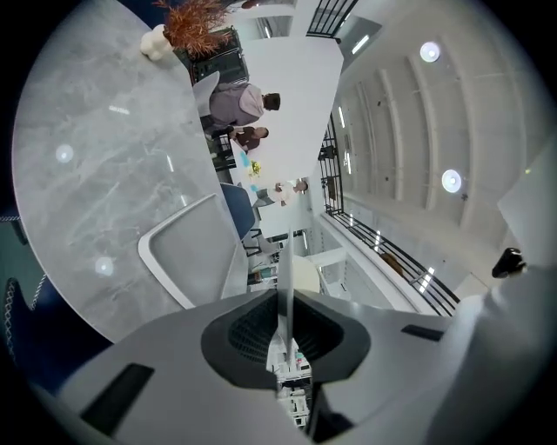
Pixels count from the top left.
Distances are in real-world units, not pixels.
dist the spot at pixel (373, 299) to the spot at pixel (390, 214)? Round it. 367 centimeters
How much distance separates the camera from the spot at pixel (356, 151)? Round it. 541 centimeters
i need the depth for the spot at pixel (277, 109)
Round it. 126 centimeters
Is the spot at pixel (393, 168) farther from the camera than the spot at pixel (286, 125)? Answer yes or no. Yes
